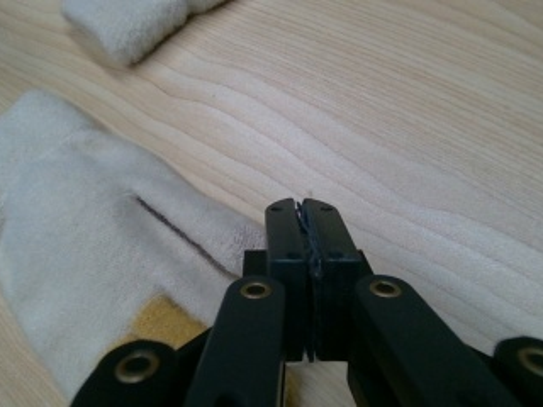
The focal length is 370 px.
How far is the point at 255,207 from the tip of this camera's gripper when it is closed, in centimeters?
5.2

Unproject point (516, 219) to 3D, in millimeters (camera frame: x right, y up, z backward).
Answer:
(95, -6, -143)

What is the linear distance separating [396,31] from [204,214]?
0.136 metres

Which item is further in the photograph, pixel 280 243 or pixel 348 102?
pixel 348 102

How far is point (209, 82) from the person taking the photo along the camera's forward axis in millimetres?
194

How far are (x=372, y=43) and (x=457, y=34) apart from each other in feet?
0.132

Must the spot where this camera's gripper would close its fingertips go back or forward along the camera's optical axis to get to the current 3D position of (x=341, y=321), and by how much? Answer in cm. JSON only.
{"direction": "back", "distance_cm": 3.6}

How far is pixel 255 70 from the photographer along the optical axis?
192 millimetres

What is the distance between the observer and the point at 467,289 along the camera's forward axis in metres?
0.136

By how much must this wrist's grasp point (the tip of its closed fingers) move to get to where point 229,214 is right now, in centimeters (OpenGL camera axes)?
(-2.4, 0.2, -3.6)

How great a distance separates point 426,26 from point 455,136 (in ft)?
0.215

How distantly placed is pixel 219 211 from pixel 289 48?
10.2 centimetres

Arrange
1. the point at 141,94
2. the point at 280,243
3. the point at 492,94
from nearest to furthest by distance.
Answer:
the point at 280,243, the point at 492,94, the point at 141,94

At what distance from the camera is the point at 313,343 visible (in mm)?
79

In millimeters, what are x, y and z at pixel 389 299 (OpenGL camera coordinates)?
(21, -17, -67)

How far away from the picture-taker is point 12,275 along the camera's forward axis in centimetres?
15.0

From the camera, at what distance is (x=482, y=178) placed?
151 mm

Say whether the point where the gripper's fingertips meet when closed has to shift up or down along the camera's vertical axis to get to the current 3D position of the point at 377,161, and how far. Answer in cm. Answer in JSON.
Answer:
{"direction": "up", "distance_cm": 2.5}

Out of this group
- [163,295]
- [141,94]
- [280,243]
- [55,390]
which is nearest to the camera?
[280,243]

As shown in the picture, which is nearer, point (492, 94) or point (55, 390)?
point (55, 390)

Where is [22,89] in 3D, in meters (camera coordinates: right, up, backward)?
(-0.149, 0.069, -0.217)

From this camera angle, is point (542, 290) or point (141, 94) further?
point (141, 94)

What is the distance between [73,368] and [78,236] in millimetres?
52

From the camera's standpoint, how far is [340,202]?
156 mm

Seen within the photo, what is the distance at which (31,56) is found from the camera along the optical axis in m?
0.228

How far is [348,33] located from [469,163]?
9.2cm

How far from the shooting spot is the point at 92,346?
0.113 m
